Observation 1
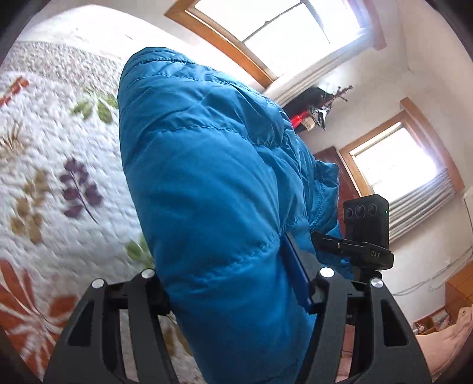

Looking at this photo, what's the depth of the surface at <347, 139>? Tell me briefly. 2233 mm from the camera.
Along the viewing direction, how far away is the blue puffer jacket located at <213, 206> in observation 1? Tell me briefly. Maybe 77 mm.
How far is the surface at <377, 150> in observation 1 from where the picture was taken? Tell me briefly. It's 2016 mm away.
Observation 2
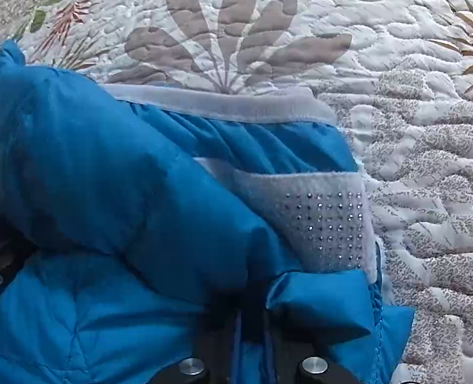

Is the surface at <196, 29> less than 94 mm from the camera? No
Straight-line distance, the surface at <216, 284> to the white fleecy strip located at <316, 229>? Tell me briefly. roughly 35 mm
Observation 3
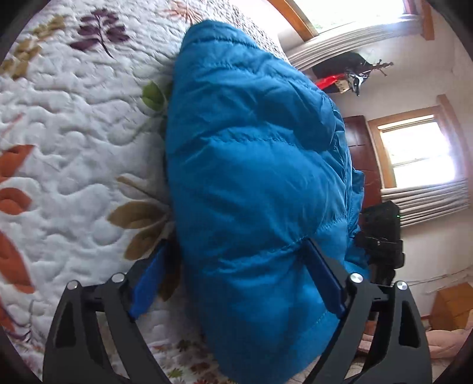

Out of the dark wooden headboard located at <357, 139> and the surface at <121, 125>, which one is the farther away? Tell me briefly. The dark wooden headboard located at <357, 139> lies farther out.
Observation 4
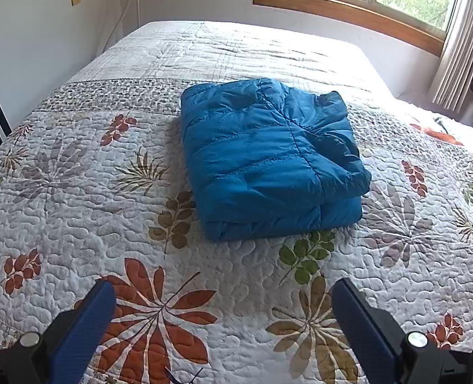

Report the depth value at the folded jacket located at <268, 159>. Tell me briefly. The depth is 328 mm.
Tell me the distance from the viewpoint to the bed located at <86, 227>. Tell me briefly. I'd say 352 mm.
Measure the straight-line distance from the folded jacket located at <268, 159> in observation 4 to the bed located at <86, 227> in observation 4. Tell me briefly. My estimate is 265 mm.
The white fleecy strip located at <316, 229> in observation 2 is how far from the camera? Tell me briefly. Maybe 92 mm.
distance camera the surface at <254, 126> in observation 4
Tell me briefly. That's 348 mm.
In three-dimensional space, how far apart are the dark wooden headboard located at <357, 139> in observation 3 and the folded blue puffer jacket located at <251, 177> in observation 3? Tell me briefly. Around 2571 mm.
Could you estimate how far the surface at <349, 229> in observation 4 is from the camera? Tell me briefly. It's about 383 mm away.
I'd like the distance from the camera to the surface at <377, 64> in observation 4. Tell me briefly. It's roughly 1746 mm from the lens.
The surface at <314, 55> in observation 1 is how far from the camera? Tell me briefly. 1498 mm from the camera.
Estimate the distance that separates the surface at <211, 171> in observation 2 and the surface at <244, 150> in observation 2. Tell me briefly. roughly 12 mm
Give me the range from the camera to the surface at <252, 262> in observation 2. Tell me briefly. 92 mm, roughly.
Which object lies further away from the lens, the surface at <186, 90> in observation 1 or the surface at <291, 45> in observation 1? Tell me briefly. I'd go with the surface at <291, 45> in observation 1.
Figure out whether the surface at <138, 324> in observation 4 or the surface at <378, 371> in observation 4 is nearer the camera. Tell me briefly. The surface at <378, 371> in observation 4 is closer.
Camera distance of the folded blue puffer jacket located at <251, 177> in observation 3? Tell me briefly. 96 mm, roughly.
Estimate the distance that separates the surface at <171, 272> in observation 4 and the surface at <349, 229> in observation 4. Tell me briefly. They're about 254 mm apart.
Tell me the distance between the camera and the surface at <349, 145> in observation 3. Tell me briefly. Somewhere near 2032 mm.
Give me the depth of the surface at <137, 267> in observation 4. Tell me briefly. The surface at <137, 267> in observation 4 sits about 322 mm away.
